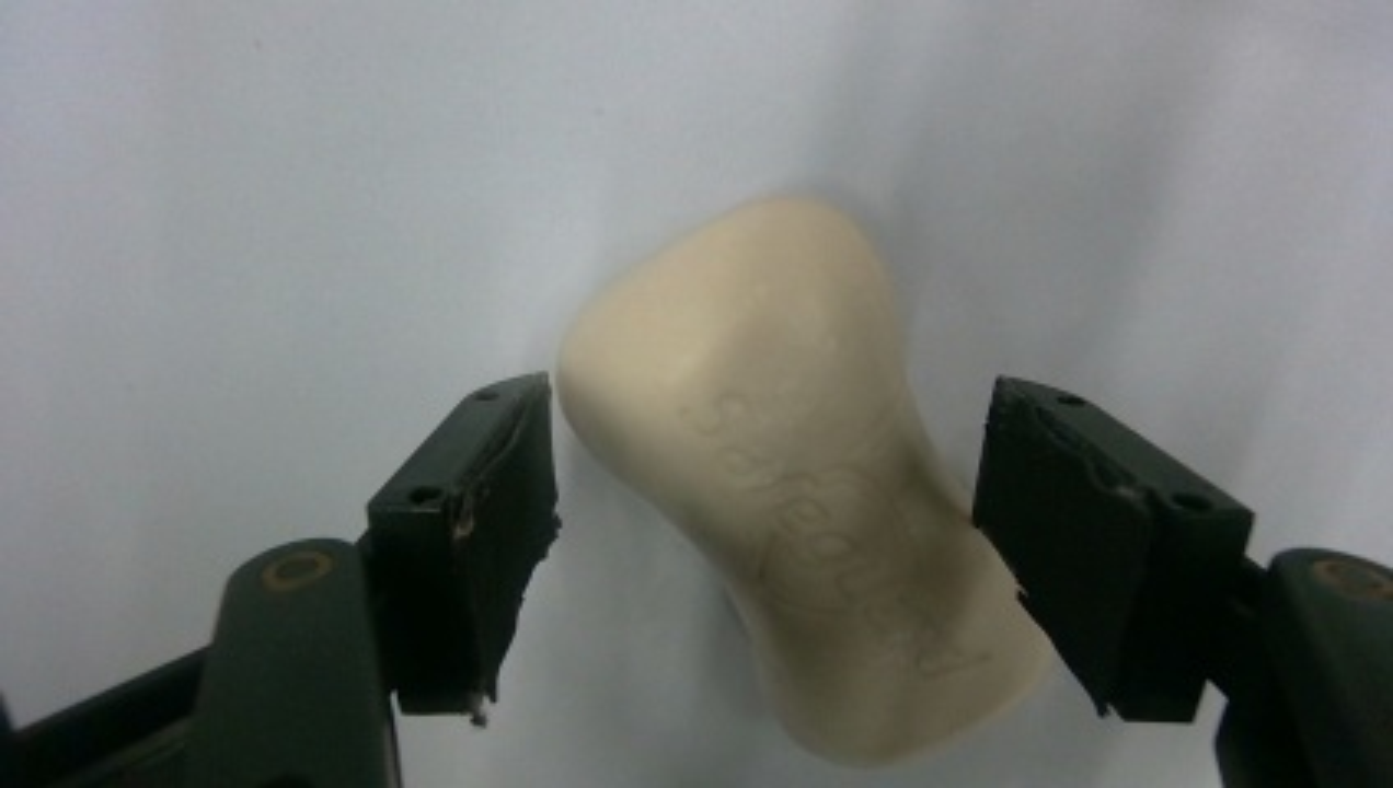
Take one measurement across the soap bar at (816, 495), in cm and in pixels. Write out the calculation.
Actual size: about 8.9 cm
Edges: (667, 246), (958, 730)
Size in pixels = sqrt((958 - 667)^2 + (730 - 246)^2) = 565 px
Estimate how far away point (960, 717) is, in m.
0.11
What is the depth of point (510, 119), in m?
0.12
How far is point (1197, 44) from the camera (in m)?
0.12
